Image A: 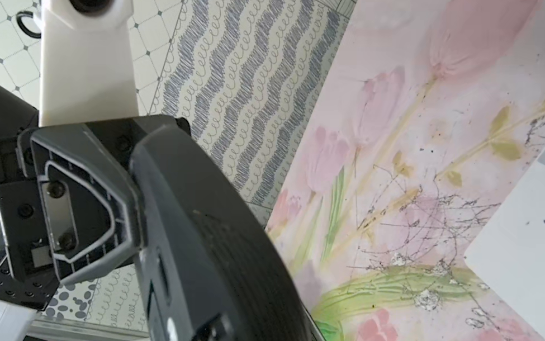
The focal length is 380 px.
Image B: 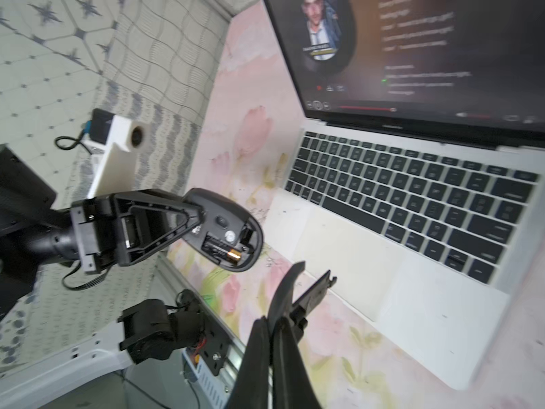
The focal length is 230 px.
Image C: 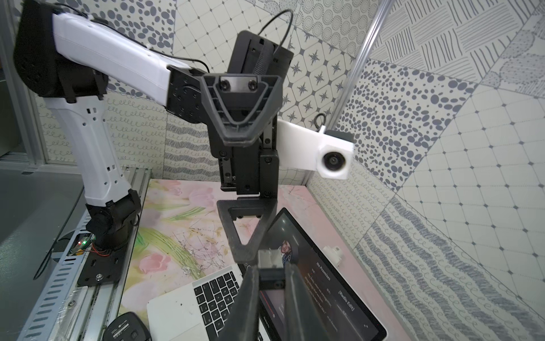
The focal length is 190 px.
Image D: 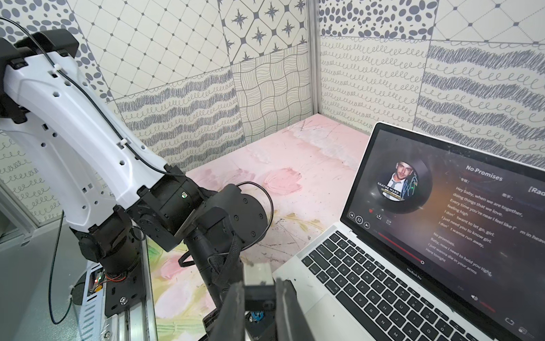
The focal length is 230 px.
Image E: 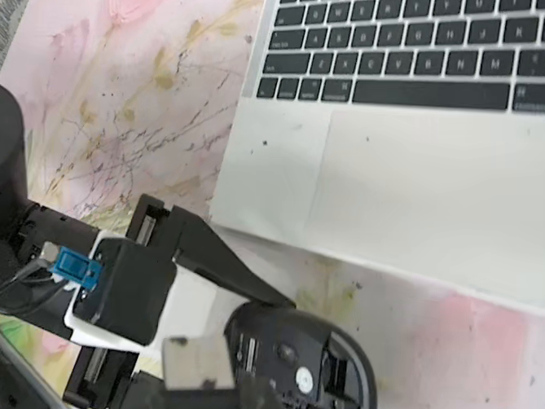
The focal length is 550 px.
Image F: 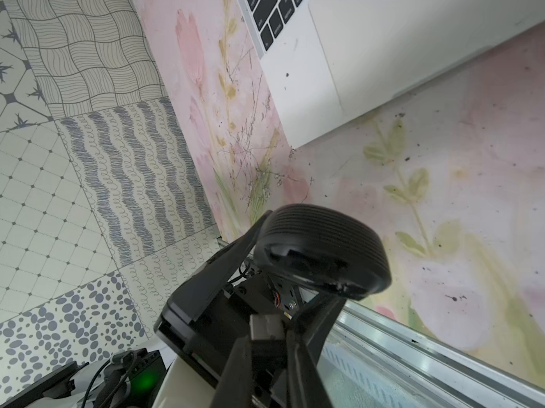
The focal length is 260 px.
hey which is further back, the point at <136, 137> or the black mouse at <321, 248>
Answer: the point at <136, 137>
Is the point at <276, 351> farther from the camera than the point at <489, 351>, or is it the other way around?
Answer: the point at <489, 351>
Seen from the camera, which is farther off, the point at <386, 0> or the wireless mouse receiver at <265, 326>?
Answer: the point at <386, 0>
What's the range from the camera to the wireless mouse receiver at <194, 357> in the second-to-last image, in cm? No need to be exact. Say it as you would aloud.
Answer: ten centimetres
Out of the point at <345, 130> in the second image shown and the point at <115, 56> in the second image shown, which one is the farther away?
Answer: the point at <115, 56> in the second image shown
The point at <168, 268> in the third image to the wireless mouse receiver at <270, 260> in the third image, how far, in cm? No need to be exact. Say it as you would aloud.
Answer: fifty centimetres
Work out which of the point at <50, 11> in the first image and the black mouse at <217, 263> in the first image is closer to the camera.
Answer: the black mouse at <217, 263> in the first image
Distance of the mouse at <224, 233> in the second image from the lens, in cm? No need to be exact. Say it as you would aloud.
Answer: twenty-two centimetres
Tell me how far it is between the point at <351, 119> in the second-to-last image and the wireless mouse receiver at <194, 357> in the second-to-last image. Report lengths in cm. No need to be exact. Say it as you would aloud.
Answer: twenty-nine centimetres
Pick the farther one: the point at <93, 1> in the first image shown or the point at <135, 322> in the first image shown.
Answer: the point at <135, 322> in the first image shown
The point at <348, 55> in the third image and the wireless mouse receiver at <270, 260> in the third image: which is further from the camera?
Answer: the point at <348, 55> in the third image
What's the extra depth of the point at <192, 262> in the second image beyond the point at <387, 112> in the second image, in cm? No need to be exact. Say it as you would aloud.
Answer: thirty centimetres
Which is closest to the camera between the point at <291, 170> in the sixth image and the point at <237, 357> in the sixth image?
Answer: the point at <237, 357> in the sixth image
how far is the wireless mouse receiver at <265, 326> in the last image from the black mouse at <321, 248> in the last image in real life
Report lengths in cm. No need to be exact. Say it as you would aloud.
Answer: three centimetres
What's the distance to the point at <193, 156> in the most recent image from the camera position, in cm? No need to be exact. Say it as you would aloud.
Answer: sixty-seven centimetres
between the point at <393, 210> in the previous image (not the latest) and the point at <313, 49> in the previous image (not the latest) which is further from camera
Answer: the point at <313, 49> in the previous image (not the latest)
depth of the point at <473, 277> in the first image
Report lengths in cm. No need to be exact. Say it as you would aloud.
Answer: thirty-four centimetres
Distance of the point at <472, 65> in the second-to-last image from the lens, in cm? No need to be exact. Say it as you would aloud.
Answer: thirty-three centimetres
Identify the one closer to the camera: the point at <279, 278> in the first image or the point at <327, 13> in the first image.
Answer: the point at <279, 278> in the first image
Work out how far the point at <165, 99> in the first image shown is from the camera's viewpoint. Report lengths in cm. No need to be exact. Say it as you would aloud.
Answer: sixty-one centimetres
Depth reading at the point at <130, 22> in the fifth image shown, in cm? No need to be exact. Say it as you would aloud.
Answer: fifty-five centimetres
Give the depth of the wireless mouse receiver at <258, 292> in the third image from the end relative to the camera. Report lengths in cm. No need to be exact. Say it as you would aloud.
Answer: nine centimetres
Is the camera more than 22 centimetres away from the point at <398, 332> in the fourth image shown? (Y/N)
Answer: Y
